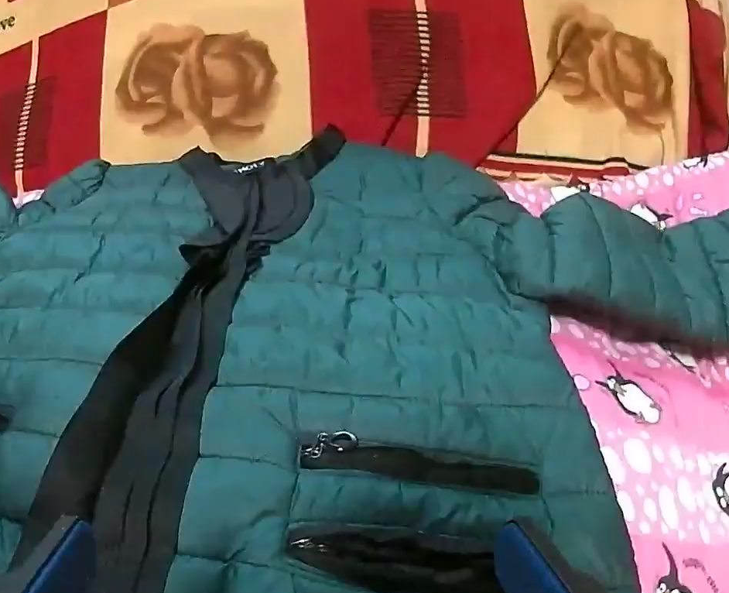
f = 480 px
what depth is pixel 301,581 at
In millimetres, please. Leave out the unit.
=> 154
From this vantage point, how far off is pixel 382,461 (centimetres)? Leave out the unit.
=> 20.1
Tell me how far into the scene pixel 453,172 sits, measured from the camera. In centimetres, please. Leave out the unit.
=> 45.1
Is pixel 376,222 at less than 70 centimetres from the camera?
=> yes
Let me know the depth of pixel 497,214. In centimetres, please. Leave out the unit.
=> 40.8
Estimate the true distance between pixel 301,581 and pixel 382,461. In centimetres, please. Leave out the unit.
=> 6.5
